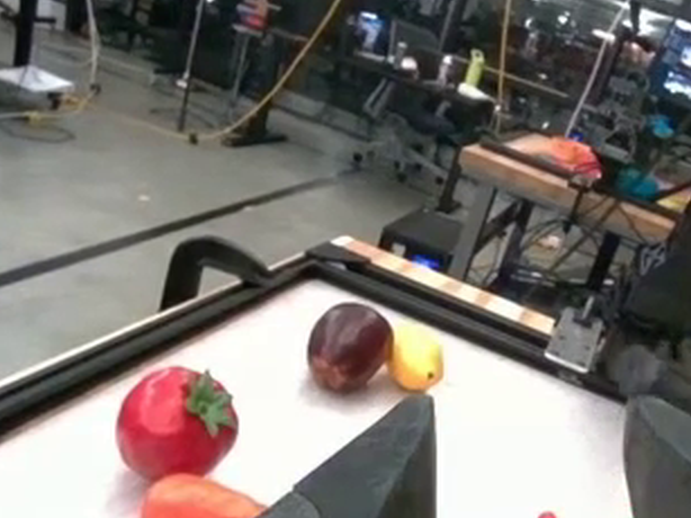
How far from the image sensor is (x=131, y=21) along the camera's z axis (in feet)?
15.811

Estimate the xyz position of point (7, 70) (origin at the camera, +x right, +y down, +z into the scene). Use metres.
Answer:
(-1.598, -0.897, 3.873)

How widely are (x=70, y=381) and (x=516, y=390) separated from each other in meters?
0.393

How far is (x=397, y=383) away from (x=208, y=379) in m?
0.238

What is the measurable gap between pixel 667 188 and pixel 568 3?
2.271 m

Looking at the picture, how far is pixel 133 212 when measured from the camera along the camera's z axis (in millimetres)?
3110

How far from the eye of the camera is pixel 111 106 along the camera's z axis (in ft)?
14.941

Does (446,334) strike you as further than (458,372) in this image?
Yes

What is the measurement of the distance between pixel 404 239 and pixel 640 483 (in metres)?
2.218

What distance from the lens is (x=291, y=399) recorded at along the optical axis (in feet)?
1.925

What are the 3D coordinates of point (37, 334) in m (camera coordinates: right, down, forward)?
(-0.822, 0.210, 2.122)

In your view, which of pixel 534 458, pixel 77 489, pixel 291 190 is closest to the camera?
pixel 77 489

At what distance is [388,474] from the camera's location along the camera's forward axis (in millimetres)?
77

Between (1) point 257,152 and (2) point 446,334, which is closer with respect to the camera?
(2) point 446,334

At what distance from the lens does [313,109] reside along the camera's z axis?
191.13 inches

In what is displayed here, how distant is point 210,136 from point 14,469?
398.8 cm

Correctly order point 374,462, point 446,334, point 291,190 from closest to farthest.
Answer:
point 374,462 → point 446,334 → point 291,190

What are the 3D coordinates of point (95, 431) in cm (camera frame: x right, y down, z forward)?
(-15.8, 11.2, 49.5)

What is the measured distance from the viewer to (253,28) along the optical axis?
12.558 ft

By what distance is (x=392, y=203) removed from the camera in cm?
425.7

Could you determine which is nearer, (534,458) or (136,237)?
(534,458)

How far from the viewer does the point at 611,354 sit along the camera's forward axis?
74.6 centimetres

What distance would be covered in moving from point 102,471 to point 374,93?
4.179 meters
